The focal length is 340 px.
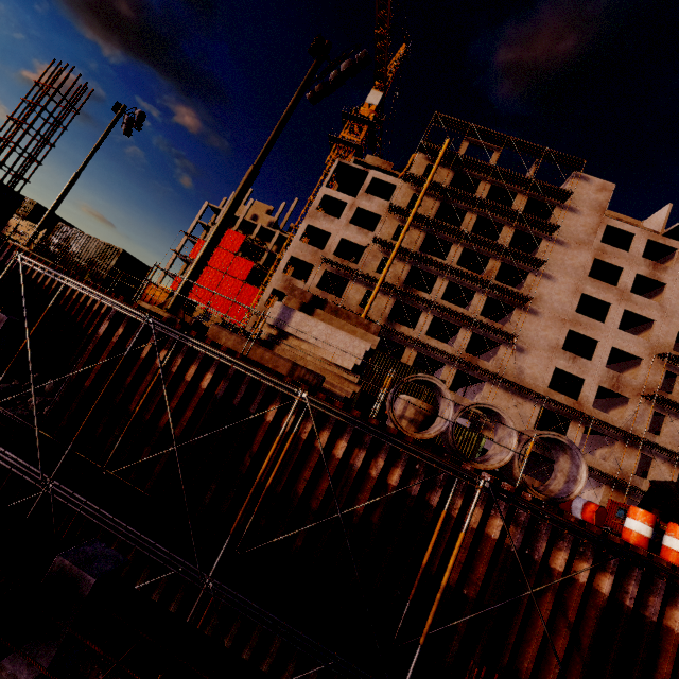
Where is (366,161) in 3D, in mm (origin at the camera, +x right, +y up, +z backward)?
(3397, 22312, -42625)

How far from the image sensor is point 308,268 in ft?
128

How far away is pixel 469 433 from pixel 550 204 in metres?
26.1

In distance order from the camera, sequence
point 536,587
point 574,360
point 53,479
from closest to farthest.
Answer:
1. point 53,479
2. point 536,587
3. point 574,360

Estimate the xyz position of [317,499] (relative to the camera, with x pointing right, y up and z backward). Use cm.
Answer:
(-53, -388, -825)

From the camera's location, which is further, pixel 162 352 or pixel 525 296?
pixel 525 296

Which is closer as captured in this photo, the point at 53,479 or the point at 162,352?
the point at 53,479

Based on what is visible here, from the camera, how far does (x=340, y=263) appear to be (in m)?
33.7

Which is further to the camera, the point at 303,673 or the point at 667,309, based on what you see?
the point at 667,309

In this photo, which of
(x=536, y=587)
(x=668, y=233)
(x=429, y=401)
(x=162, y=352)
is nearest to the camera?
(x=536, y=587)

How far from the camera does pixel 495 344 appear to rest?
3450 cm

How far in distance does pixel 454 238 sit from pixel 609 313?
16206 millimetres

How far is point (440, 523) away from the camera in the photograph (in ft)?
25.6

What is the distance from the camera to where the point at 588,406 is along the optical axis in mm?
30641

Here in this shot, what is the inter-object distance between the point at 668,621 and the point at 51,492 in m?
13.4

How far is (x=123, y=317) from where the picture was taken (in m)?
9.81

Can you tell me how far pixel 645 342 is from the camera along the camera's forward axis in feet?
103

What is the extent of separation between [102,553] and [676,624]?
11.2m

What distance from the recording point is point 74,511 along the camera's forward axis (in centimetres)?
859

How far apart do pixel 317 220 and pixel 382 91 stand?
1321 inches

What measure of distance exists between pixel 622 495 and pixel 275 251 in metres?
61.3

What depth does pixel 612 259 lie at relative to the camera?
3347 centimetres

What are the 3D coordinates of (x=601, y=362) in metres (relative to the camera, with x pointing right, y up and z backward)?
(24.19, -2.11, -31.41)
